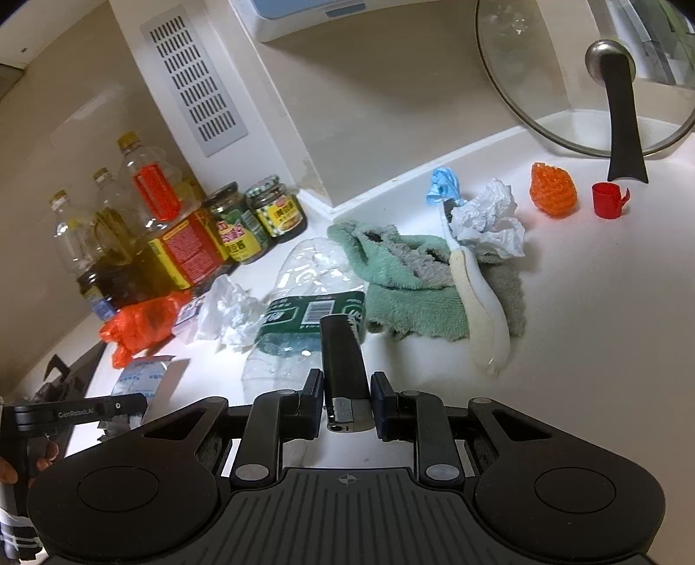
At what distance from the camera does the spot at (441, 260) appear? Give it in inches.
10.1 inches, roughly.

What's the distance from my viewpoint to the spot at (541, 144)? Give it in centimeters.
38.6 centimeters, roughly.

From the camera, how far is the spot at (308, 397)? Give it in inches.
About 4.1 inches from the camera.

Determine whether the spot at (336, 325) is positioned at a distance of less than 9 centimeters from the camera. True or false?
false

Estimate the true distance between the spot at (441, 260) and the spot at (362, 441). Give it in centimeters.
They're about 15.4 centimeters apart.

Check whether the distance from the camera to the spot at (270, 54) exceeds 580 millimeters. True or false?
false

